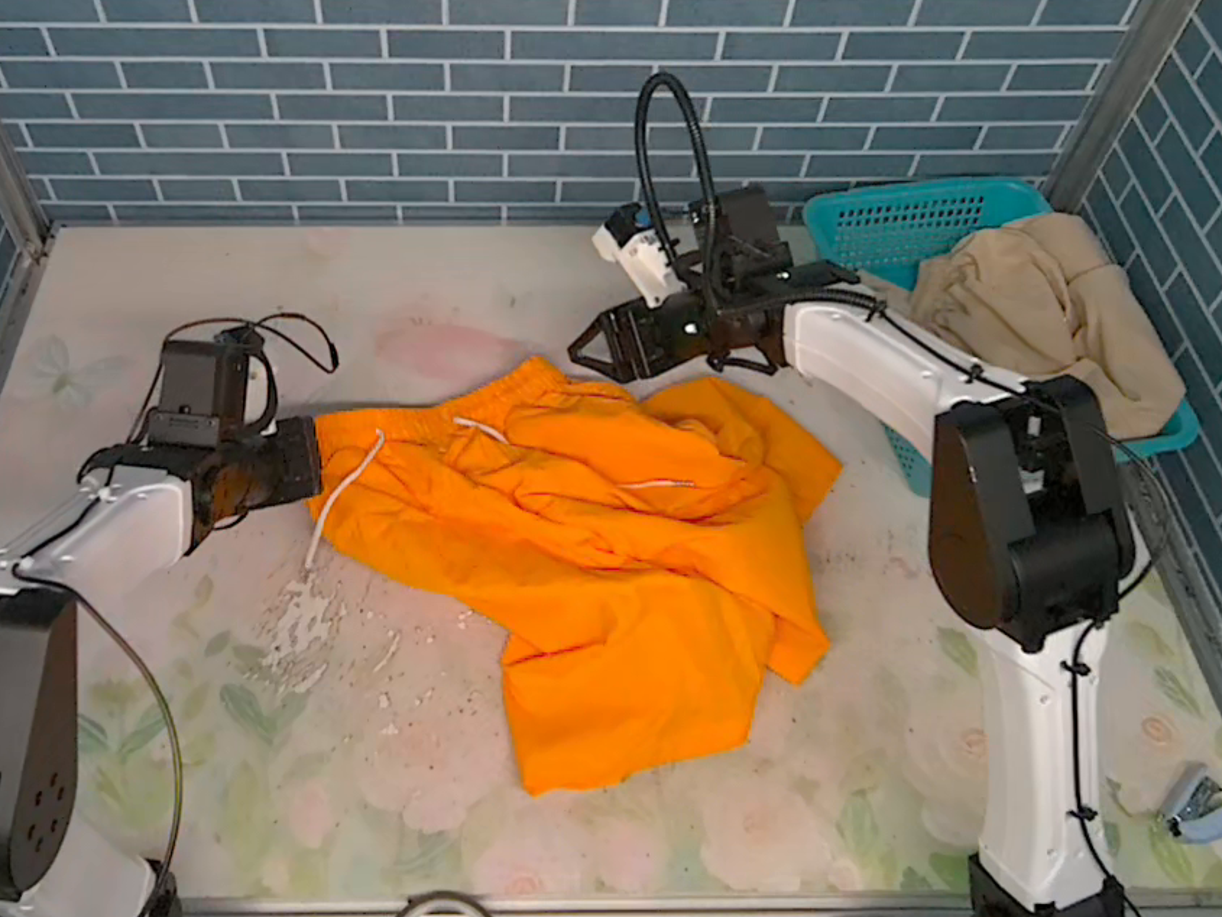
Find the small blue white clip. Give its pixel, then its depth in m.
(1203, 815), 0.810 m
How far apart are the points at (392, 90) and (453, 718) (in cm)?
63.6
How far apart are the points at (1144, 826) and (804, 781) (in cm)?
26.0
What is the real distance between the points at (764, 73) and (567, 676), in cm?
64.4
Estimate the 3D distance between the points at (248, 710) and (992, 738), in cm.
56.7
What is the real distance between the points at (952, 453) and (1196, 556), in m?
0.63
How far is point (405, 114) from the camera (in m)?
1.17
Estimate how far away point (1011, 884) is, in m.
0.65
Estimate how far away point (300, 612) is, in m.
0.94
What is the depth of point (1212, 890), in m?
0.81
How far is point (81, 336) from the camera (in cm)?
115.0
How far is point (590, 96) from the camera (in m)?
1.14
